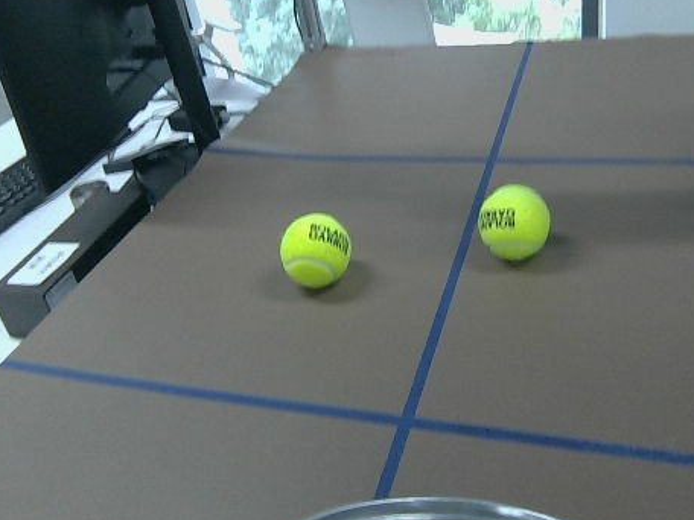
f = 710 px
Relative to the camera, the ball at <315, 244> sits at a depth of 66.0 centimeters.
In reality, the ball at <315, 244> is 6.7 centimeters wide.
